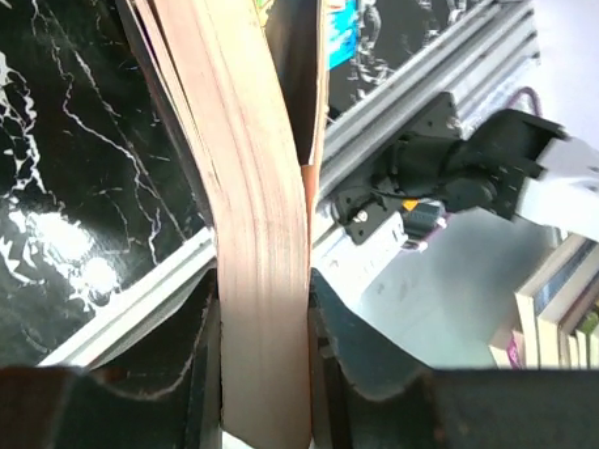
Tell me how far into the scene the spot at (232, 238) sits, measured from the camera. A rough figure will do.

About 12 centimetres

i need the depth for the spot at (314, 111)
A rough figure will do.

About 12 centimetres

Estimate the distance between the camera and the spot at (356, 143). A rough figure will do.

About 50 centimetres

Would you say the spot at (72, 37) sits under 65 centimetres away from the camera? Answer yes or no.

Yes

Tell me which of the spot at (433, 348) and the spot at (445, 232) is more distant from the lens.

The spot at (445, 232)

In three-dimensional space, how far apart are the spot at (356, 143) and the spot at (232, 238)? A rough figure will do.

About 40 centimetres

